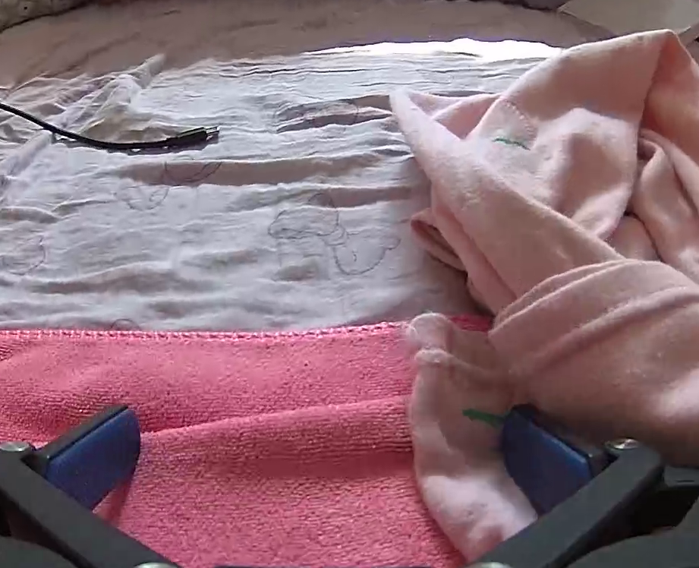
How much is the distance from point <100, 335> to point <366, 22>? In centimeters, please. 42.0 centimeters
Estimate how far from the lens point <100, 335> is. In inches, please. 6.7 inches
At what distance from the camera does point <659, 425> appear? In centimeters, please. 10.4 centimeters
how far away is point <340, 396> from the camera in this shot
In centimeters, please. 15.0 centimeters
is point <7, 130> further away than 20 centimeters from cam Yep
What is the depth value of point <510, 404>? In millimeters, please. 141 millimeters
